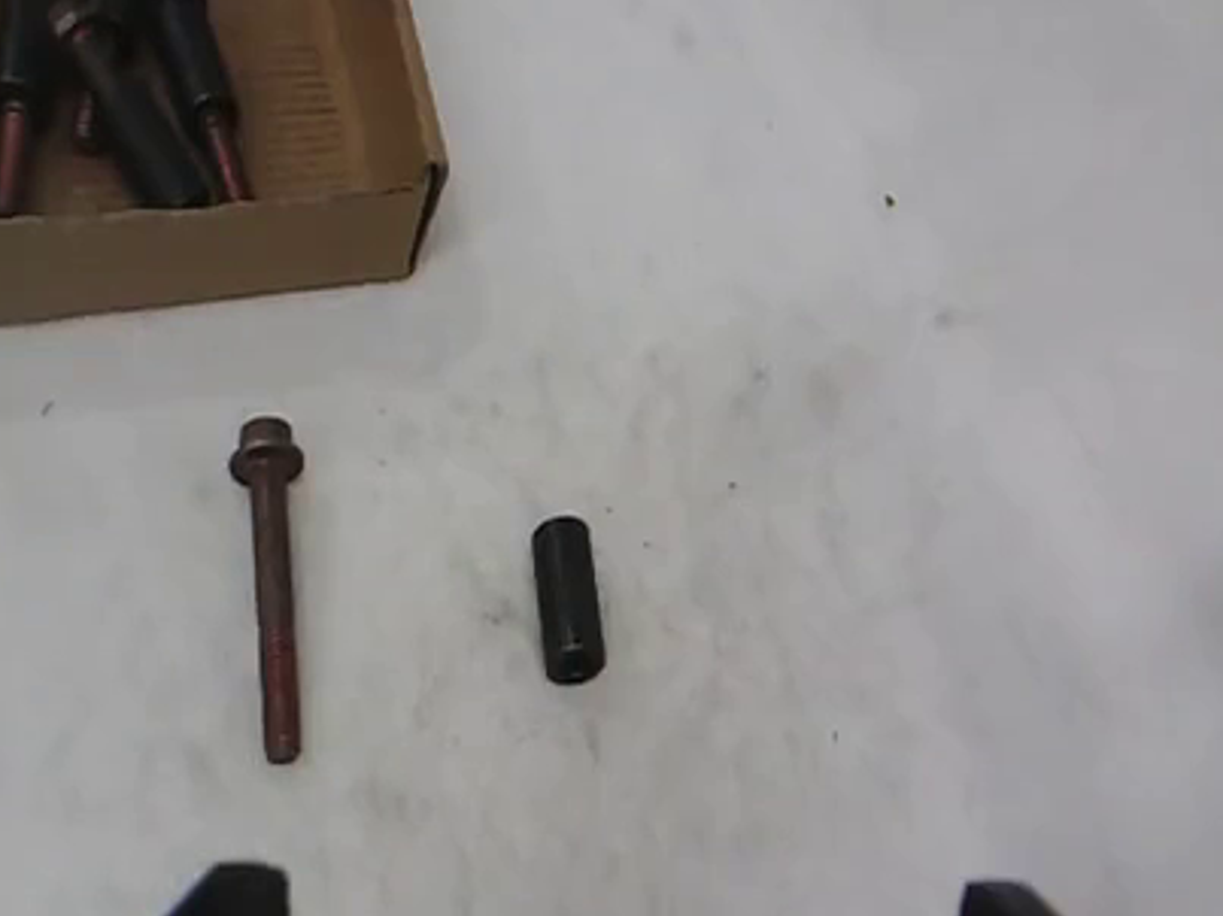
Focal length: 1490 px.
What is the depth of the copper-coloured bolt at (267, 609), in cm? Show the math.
Real size ~ 7.8 cm
Opposite edges: (267, 417), (267, 759)
Size in pixels = 759 - 417 = 342 px
Distance = focal length * real size / size in pixels = 1490 * 7.8 / 342 = 34.0 cm
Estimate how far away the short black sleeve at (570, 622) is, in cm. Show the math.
Real size ~ 3.9 cm
Opposite edges: (558, 516), (577, 682)
Size in pixels = sqrt((577 - 558)**2 + (682 - 516)**2) = 167 px
Distance = focal length * real size / size in pixels = 1490 * 3.9 / 167 = 34.8 cm
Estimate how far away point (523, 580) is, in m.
0.37
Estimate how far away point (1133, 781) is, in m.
0.39
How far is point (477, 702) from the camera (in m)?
0.35
